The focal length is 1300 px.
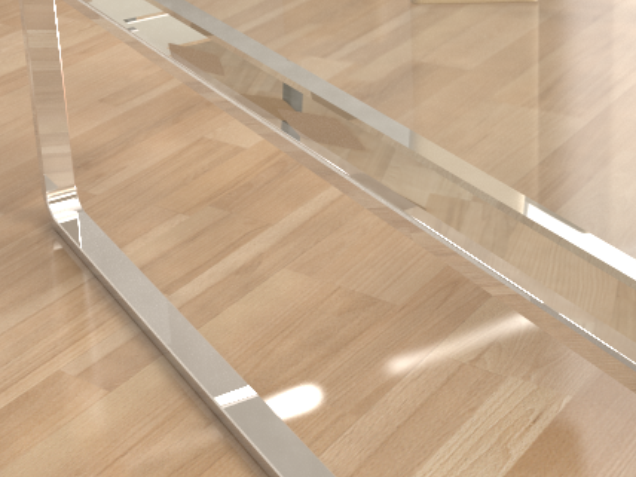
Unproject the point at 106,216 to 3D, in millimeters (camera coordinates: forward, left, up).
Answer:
(1046, 169, 17)

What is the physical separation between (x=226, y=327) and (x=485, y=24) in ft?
1.05

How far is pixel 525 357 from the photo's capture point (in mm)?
856

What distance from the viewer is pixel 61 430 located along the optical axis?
797 millimetres

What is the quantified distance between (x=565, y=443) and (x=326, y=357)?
159 millimetres

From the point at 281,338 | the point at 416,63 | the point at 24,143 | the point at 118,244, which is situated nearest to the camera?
the point at 416,63

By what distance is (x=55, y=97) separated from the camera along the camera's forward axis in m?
1.00

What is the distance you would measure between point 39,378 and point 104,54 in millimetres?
618

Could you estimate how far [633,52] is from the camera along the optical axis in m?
0.62

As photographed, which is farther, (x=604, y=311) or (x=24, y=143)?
(x=24, y=143)

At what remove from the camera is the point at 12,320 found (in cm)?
91

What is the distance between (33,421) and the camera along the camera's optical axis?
0.81 m

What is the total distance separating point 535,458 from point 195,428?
0.63 feet

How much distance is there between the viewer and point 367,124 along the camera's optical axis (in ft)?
1.82

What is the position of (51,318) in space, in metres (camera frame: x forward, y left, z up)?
(0.91, 0.18, -0.06)

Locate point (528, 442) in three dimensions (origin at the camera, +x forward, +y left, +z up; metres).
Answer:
(0.78, -0.12, -0.11)

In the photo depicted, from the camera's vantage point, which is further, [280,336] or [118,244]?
[118,244]

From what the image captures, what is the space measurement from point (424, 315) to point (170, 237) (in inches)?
8.6

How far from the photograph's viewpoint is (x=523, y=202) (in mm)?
485

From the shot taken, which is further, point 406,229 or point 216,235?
point 216,235

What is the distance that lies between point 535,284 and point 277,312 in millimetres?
443

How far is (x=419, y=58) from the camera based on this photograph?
2.04 ft

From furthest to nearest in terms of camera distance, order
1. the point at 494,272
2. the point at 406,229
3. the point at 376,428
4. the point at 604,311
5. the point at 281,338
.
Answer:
1. the point at 281,338
2. the point at 376,428
3. the point at 406,229
4. the point at 494,272
5. the point at 604,311
